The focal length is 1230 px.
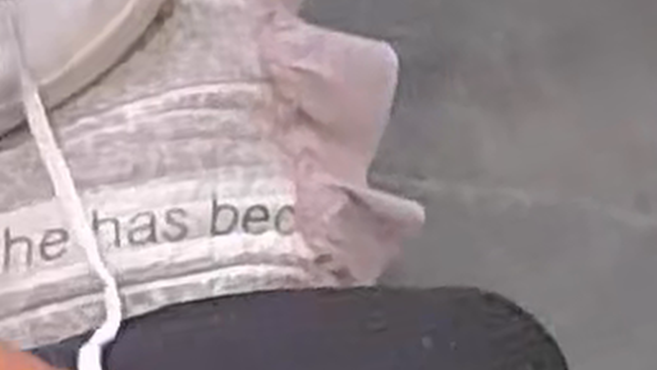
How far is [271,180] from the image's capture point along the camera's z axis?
536 mm

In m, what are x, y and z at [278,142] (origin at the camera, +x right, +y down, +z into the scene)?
(-0.023, -0.020, 0.561)

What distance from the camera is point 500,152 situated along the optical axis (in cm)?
114.3

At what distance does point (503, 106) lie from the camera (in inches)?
45.93

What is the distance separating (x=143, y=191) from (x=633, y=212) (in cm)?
63.0

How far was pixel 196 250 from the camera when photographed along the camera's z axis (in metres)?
0.510

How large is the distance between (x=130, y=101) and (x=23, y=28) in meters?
0.056

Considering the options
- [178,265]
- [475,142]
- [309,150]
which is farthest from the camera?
[475,142]

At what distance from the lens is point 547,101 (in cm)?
116.6

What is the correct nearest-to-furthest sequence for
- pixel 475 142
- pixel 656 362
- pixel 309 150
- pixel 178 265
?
pixel 178 265
pixel 309 150
pixel 656 362
pixel 475 142

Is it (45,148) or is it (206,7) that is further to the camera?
(206,7)

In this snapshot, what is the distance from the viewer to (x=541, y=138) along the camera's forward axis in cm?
115.5

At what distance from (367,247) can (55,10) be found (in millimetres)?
174

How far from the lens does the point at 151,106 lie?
0.535m

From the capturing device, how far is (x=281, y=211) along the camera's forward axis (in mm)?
534

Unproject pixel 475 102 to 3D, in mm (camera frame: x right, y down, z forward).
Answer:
(137, -77, 1158)

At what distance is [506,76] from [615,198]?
0.174 meters

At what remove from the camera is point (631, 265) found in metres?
1.019

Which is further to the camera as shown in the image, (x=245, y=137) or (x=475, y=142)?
(x=475, y=142)

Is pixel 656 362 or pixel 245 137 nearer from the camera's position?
pixel 245 137

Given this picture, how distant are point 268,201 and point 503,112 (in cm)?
66.5

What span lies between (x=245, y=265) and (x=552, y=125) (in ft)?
2.282

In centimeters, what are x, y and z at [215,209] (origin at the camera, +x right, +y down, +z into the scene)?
(-4.7, 1.0, 51.8)
